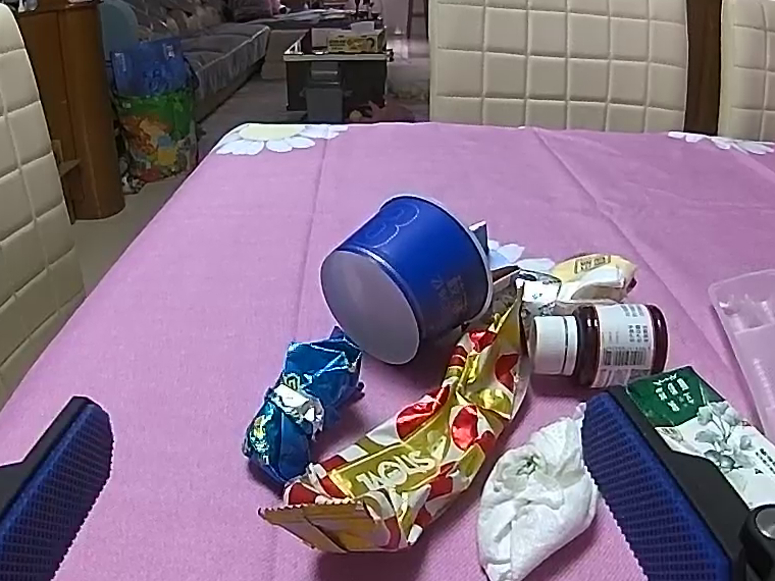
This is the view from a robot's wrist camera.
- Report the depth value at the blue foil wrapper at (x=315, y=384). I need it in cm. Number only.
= 28.9
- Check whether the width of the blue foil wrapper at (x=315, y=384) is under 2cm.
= no
